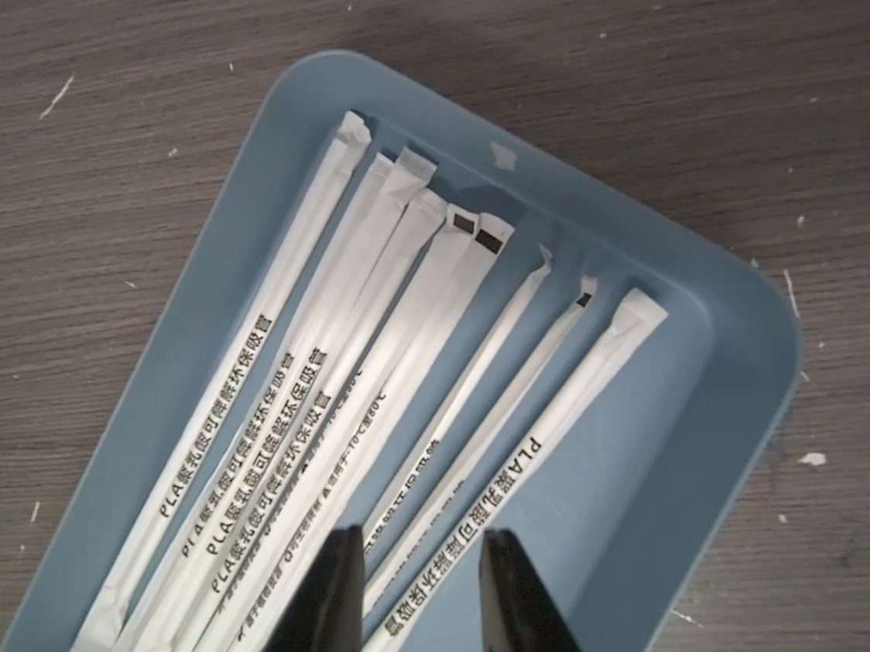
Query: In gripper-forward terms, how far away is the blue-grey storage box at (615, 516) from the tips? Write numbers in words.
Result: Seventy millimetres
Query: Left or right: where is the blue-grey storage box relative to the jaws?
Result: Right
